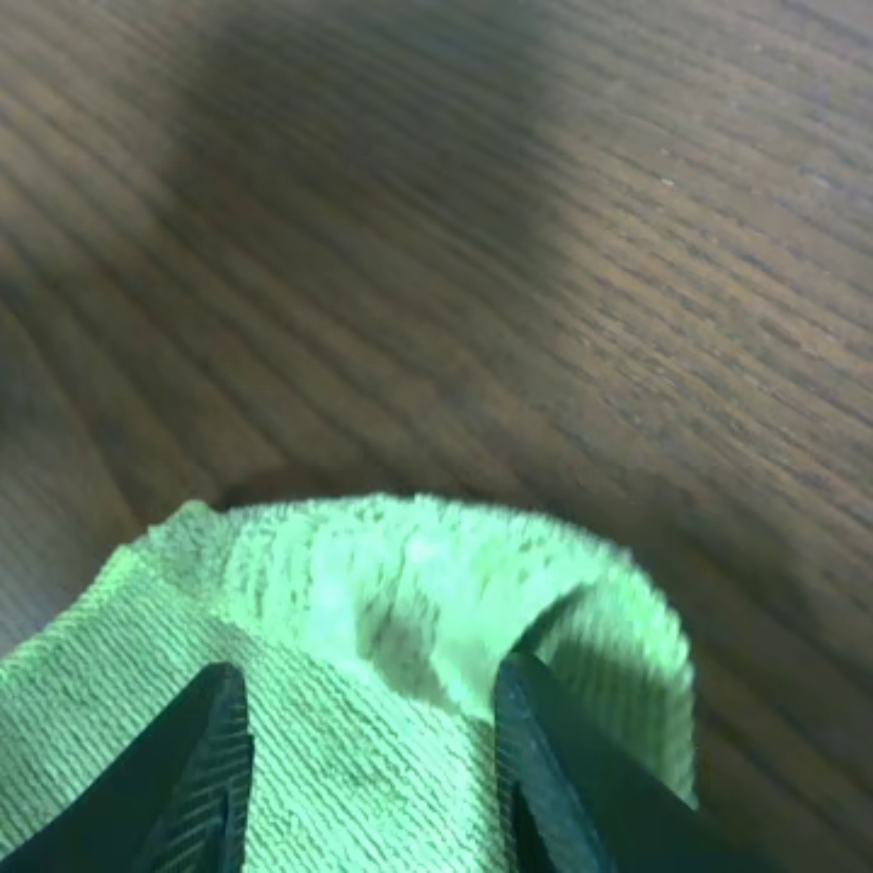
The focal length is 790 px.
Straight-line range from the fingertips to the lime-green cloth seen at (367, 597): 0.039 metres.
